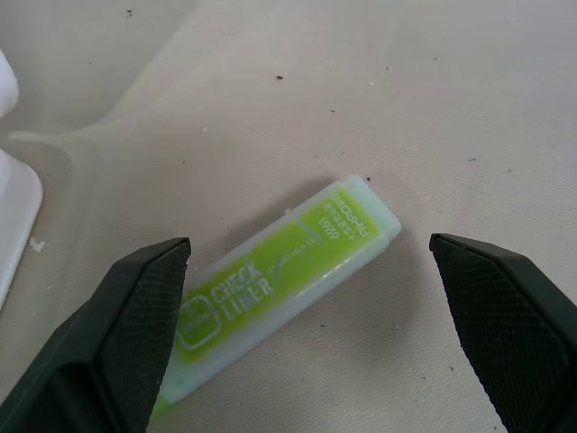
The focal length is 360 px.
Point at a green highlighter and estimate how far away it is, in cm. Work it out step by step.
Pixel: (279, 280)
Edge pixels: (227, 254), (281, 327)
Size in pixels = √((281 - 227)² + (327 - 254)²) = 91 px
Physical size ≈ 2.5 cm
Depth = focal length × physical size / size in pixels = 360 × 2.5 / 91 = 9.9 cm
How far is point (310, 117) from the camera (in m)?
0.130
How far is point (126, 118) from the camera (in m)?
0.128
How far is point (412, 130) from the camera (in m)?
0.128
